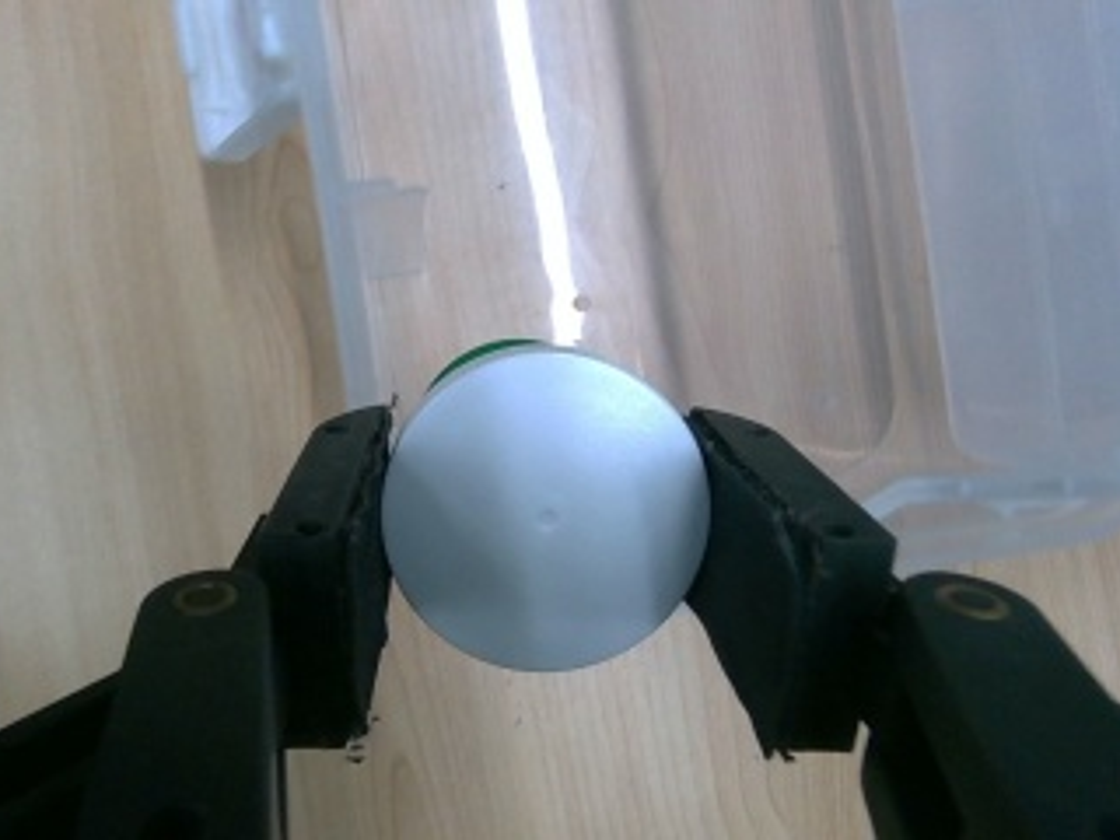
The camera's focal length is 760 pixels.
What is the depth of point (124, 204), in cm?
25.2
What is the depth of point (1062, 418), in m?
0.271
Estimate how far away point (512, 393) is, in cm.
9.0
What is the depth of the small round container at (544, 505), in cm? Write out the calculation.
Physical span: about 4.0 cm
Opposite edges: (546, 344), (546, 670)
Apparent span = 670 - 344 = 326 px
Distance = focal length * physical span / apparent span = 760 * 4.0 / 326 = 9.3 cm
